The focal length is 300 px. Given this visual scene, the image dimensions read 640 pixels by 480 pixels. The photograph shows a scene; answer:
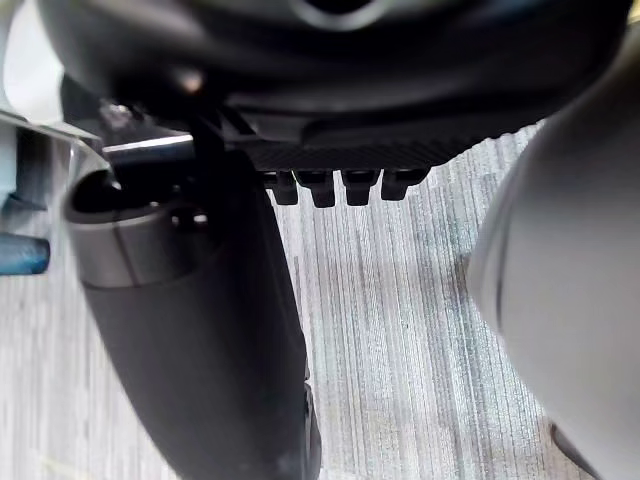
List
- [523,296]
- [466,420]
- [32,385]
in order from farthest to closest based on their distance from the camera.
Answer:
1. [32,385]
2. [466,420]
3. [523,296]

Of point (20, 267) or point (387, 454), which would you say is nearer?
point (387, 454)

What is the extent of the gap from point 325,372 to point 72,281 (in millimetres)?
1173

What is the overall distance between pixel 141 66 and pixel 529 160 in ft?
0.565

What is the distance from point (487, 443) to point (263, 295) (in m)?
0.606

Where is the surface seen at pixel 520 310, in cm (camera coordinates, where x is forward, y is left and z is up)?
(16.0, -10.3, -3.5)

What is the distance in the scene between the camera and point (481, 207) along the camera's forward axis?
538 mm

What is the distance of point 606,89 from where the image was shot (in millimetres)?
120

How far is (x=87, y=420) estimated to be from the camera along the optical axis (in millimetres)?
1037

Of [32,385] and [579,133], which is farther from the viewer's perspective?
[32,385]

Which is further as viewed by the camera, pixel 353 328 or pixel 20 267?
pixel 20 267

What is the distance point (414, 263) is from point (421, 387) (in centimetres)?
22.7

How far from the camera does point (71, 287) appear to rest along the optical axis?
1.197 m

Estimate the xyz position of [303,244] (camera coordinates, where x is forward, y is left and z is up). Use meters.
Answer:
(0.708, 0.056, 0.001)

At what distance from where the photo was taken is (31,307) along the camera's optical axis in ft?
4.459

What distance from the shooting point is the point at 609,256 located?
0.117 m

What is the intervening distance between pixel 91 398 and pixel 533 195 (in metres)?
1.406

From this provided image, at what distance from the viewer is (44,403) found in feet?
3.944

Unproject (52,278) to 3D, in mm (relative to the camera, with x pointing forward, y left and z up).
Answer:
(1288, 1196, -145)

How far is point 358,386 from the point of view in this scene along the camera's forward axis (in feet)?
1.975

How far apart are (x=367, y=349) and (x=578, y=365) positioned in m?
0.495

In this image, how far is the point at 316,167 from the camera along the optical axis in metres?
0.074

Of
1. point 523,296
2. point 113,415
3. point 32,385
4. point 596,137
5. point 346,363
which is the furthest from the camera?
point 32,385
